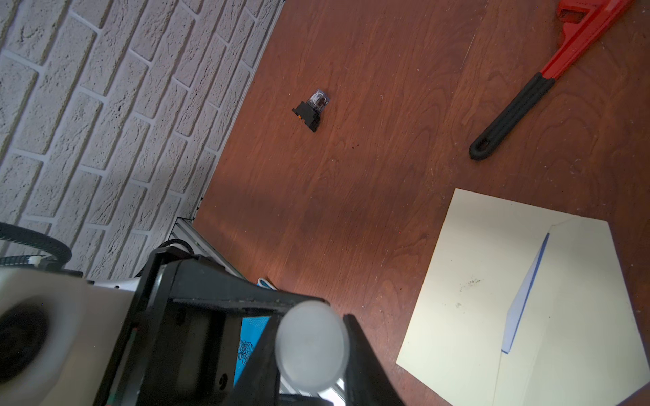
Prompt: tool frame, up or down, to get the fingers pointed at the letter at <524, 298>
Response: Down

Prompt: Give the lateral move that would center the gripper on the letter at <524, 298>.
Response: Right by 0.222 m

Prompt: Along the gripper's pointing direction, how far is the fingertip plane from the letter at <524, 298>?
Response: 0.102 m

